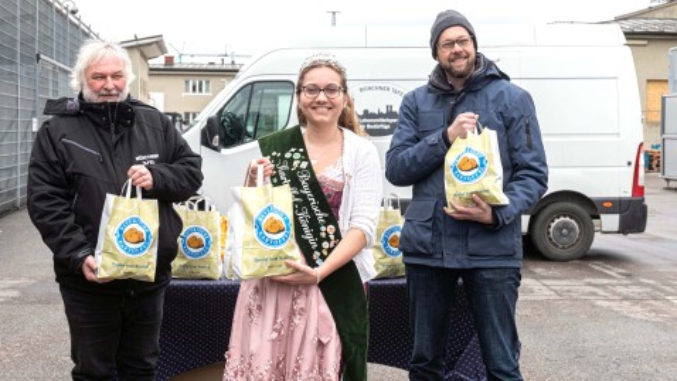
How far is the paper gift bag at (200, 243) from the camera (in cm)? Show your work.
Edge pixels: (199, 196), (195, 279)
True size ≈ 40.5 cm
Apparent size = √((199 − 195)² + (279 − 196)²) = 83 px
Focal length ≈ 820 px
Distance = focal length × true size ÷ apparent size = 820 × 40.5 ÷ 83 = 400.1 cm
